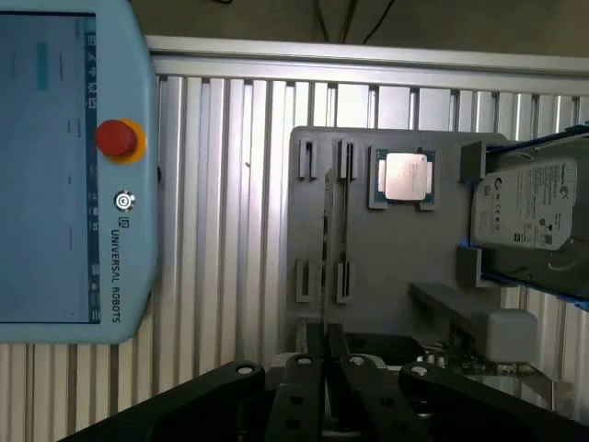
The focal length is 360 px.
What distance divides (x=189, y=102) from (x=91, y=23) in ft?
0.317

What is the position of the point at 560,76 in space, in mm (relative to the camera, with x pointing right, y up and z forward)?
(262, 145, 351)

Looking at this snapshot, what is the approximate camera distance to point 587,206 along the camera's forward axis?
0.691ft

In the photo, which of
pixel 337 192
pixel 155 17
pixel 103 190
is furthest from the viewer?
pixel 155 17

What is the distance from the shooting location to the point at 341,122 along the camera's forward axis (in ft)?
1.129

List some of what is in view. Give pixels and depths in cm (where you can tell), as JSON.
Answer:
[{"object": "square processor chip", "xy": [403, 176], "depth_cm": 32.6}, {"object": "ribbed metal table", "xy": [220, 202], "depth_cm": 34.7}, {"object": "ram", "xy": [328, 249]}, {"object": "light blue control tablet", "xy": [65, 165], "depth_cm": 30.4}, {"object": "grey tray", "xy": [386, 267], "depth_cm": 34.1}, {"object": "hard drive", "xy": [525, 207], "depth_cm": 26.3}]

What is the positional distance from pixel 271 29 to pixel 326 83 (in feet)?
3.143

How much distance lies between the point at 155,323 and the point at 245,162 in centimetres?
17.7

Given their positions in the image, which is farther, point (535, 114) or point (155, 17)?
point (155, 17)

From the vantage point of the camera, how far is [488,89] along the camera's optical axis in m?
0.348

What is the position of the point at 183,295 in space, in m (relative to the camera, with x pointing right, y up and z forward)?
(-0.105, -0.067, 0.346)

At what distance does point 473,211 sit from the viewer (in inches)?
13.07

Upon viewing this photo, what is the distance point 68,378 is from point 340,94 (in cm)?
37.8

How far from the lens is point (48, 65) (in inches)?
11.79

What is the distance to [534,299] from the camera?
0.356m

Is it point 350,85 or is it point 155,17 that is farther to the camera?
point 155,17

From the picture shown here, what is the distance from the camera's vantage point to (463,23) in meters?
1.154

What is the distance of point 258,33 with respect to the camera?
1.156m
